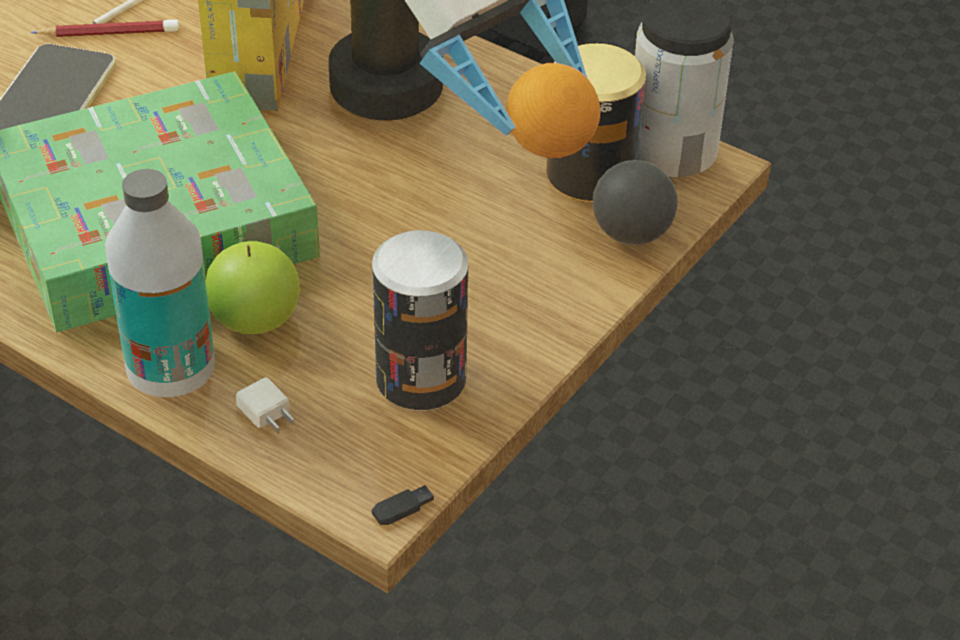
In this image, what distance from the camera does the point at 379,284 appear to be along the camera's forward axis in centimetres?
123.0

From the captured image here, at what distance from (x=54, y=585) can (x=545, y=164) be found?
104.9 centimetres

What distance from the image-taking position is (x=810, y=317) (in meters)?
2.62

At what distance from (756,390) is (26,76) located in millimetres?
1260

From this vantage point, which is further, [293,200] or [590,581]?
[590,581]

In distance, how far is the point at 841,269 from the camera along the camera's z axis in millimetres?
2690

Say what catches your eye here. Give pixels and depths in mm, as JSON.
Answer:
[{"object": "pencil", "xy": [110, 28], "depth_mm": 1619}, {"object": "USB stick", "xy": [401, 505], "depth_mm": 1229}]

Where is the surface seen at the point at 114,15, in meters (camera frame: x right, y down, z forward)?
(-0.332, -0.277, 1.640)

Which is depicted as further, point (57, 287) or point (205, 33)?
point (205, 33)

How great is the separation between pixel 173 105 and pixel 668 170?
0.41 m

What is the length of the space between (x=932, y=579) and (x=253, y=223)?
124.3 centimetres

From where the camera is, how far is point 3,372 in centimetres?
250.6

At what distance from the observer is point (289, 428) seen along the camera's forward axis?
1287 mm

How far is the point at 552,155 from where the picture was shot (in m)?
1.24

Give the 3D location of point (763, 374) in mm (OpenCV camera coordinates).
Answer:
(397, 76, 2531)

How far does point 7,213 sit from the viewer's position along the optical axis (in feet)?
4.72

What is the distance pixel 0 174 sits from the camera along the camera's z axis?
4.596 ft
